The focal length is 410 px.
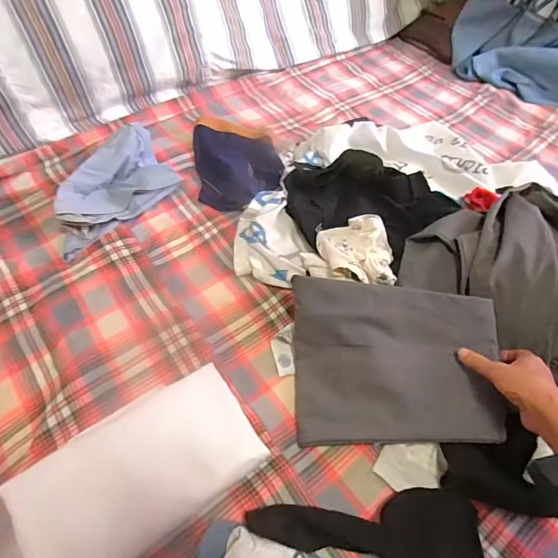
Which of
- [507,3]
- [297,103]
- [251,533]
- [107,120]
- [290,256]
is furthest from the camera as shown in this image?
[507,3]

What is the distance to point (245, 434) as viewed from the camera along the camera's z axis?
1.666 feet

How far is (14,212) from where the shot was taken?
730mm

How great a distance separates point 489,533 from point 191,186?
27.91 inches

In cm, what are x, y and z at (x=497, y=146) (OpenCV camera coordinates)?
(51.2, -31.1, 95.6)

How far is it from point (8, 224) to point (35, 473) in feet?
1.484

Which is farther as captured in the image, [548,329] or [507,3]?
[507,3]

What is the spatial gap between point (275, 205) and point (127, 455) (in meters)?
0.455

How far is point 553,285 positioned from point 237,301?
433 millimetres

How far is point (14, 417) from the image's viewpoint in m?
0.532

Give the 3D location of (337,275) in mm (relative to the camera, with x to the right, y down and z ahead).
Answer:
(86, -5, 596)

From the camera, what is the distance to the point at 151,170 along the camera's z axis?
29.24 inches

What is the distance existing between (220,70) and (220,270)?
58.3 cm

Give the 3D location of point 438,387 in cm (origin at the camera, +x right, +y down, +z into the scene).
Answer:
(19.9, 13.5, 51.0)

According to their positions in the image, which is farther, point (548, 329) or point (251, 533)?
point (548, 329)

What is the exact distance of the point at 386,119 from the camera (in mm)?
976

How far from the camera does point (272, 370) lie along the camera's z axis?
1.918 feet

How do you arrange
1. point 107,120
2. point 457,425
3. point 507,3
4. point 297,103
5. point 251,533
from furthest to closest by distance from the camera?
point 507,3 > point 297,103 > point 107,120 > point 457,425 > point 251,533

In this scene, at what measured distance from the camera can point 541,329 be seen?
1.695 ft

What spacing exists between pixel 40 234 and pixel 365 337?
1.870 ft

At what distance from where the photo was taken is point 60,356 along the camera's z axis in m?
0.565

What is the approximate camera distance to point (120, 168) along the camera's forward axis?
2.432 ft

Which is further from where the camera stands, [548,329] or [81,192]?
[81,192]
